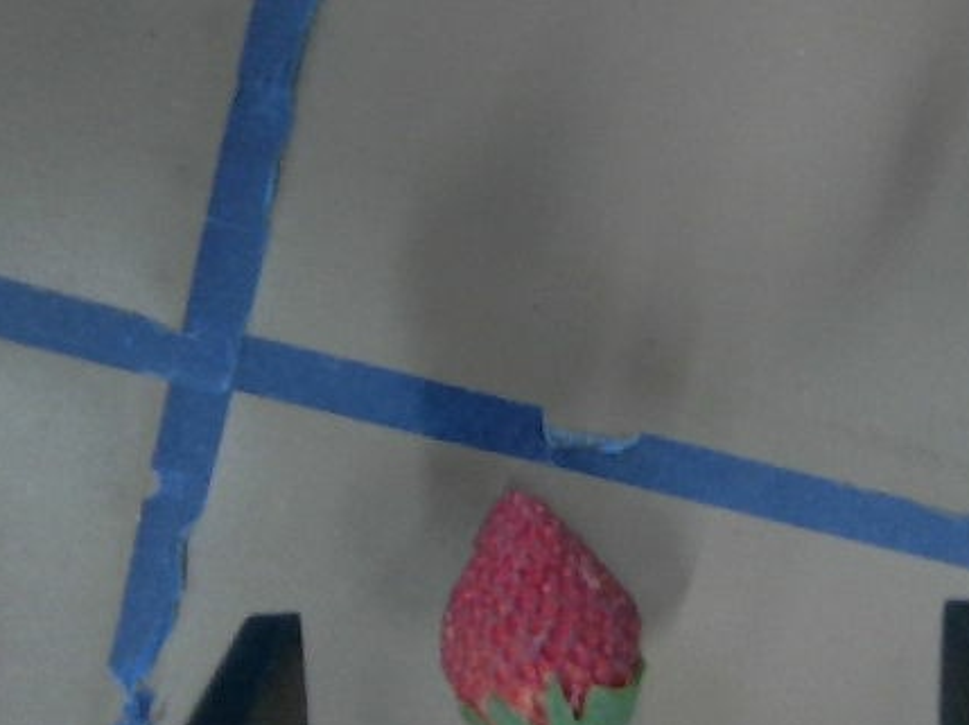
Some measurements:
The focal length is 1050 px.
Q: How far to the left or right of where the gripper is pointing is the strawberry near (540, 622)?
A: left 0.4 in
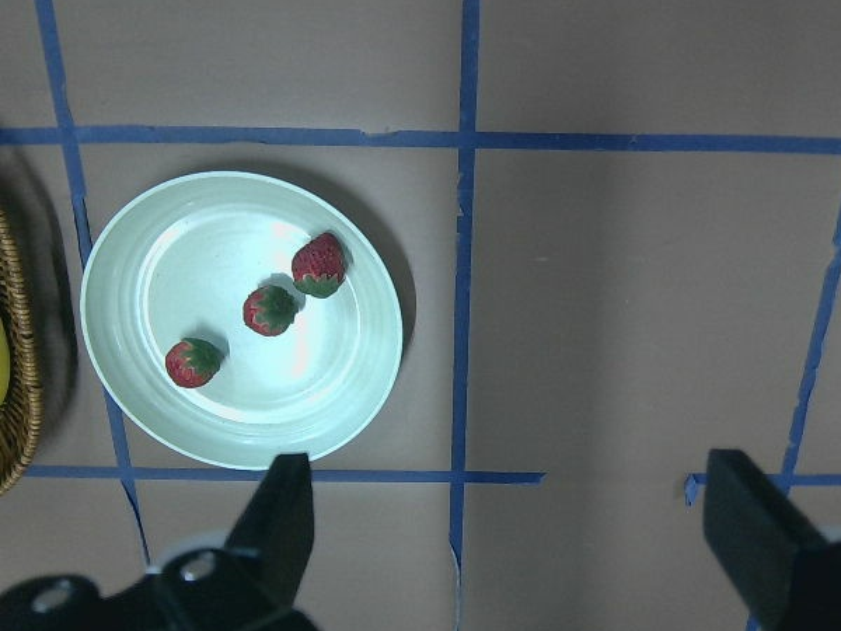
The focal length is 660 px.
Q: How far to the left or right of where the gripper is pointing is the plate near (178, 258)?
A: left 7.6 in
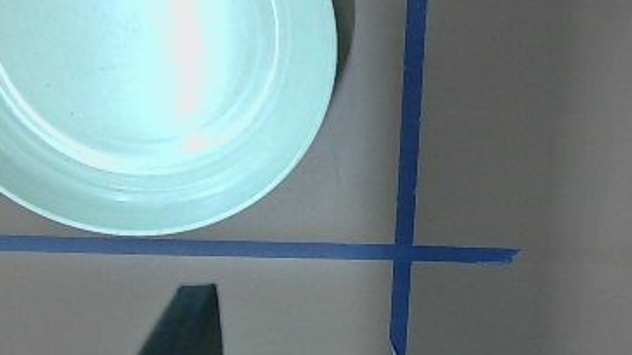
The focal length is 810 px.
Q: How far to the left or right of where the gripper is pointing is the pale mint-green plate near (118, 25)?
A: left 6.0 in
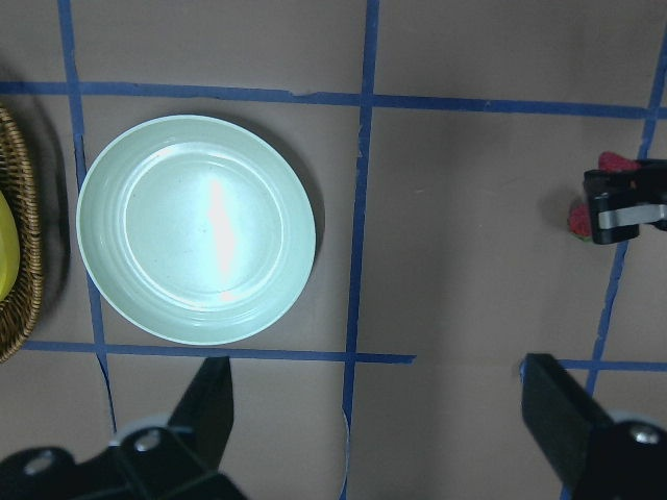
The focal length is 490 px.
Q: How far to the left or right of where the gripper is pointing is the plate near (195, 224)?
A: left 5.7 in
